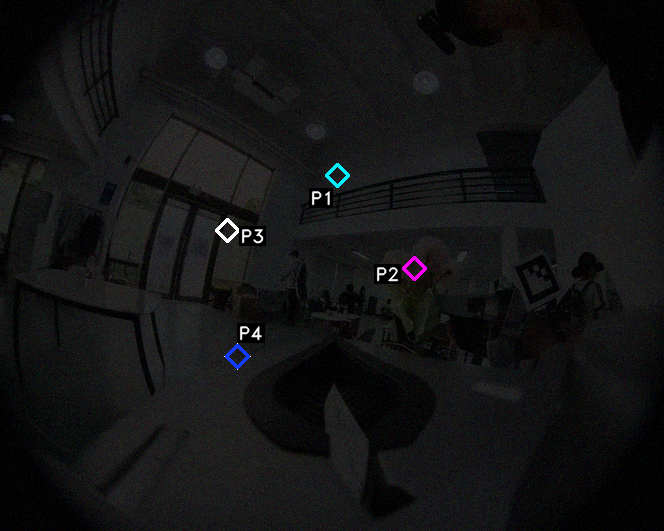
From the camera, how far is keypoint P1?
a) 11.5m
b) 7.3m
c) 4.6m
c)
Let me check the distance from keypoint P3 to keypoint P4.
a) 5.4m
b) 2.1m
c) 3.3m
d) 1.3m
c)
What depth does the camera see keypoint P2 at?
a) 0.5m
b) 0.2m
b)
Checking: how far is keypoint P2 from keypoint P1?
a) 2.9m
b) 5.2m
b)
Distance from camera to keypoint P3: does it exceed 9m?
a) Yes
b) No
b)
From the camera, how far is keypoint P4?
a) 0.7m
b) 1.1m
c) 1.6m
c)
